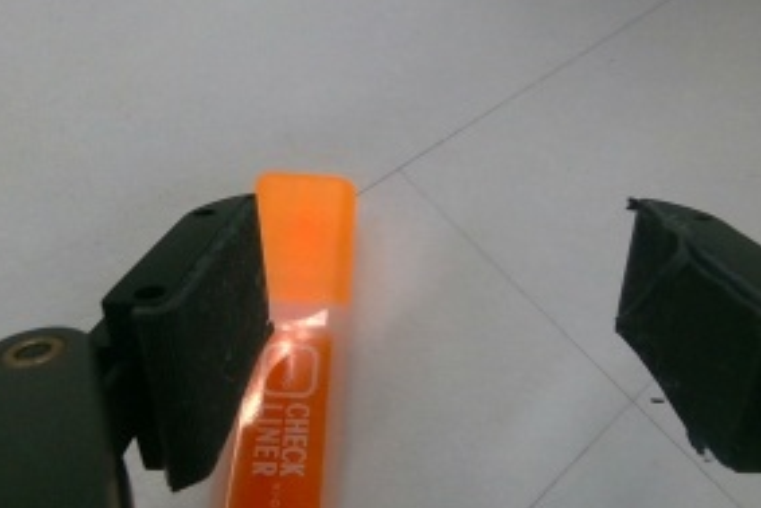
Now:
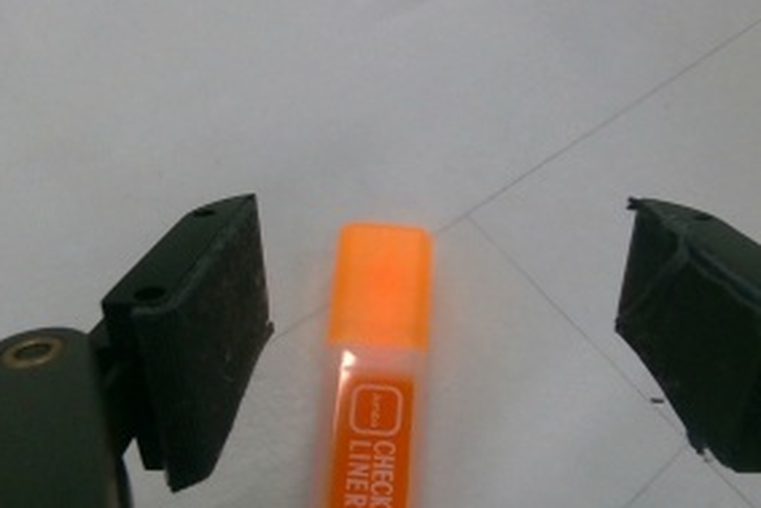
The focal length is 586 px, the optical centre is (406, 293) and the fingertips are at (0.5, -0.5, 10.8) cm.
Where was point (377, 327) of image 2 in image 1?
[292, 282]
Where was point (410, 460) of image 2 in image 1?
[326, 425]
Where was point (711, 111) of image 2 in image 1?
[655, 66]
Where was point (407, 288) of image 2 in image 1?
[327, 242]
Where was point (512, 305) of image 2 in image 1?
[446, 262]
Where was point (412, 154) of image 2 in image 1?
[341, 107]
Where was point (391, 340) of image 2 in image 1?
[308, 296]
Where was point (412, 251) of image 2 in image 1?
[334, 202]
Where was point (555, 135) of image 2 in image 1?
[493, 89]
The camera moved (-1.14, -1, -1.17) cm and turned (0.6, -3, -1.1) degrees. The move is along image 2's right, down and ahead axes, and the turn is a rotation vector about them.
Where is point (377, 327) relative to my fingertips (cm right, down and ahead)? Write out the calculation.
Match in image 1: (292, 282)
Lens distortion: small
Without the rotation = (292, 282) rotated by (-0.6, 3, 1.1) degrees = (324, 286)
Parallax in x = 324 − 377 = -53 px
Pixels from centre = 324 − 406 = -82 px
Depth = (focal length × move right − pixels from centre × move ahead) ÷ parallax = (586 × (-1.14) − (-82) × (-1.17)) ÷ (-53) = (-668.04 − 95.94) ÷ (-53) = -763.98 ÷ (-53) = 14.4 cm
Right of the camera = (x − centre x) × depth ÷ focal length = (377 − 406) × 14.4 ÷ 586 = -0.7 cm
Down from the camera = (y − centre y) × depth ÷ focal length = (327 − 293) × 14.4 ÷ 586 = 0.8 cm
Offset = (right, down, depth) − fingertips = (-0.7, 0.8, 14.4) − (0.5, -0.5, 10.8) = (-1.2, 1.3, 3.6) cm
Between the fingers? no
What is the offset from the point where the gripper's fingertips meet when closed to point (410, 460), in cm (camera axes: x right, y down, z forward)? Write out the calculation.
Match in image 1: (326, 425)
Lens distortion: small
Without the rotation = (326, 425) rotated by (-0.6, 3, 1.1) degrees = (354, 429)
Parallax in x = 354 − 410 = -56 px
Pixels from centre = 354 − 406 = -52 px
Depth = (focal length × move right − pixels from centre × move ahead) ÷ parallax = (586 × (-1.14) − (-52) × (-1.17)) ÷ (-56) = (-668.04 − 60.84) ÷ (-56) = -728.88 ÷ (-56) = 13.0 cm
Right of the camera = (x − centre x) × depth ÷ focal length = (410 − 406) × 13.0 ÷ 586 = 0.1 cm
Down from the camera = (y − centre y) × depth ÷ focal length = (460 − 293) × 13.0 ÷ 586 = 3.7 cm
Offset = (right, down, depth) − fingertips = (0.1, 3.7, 13.0) − (0.5, -0.5, 10.8) = (-0.4, 4.2, 2.2) cm
Between the fingers? no
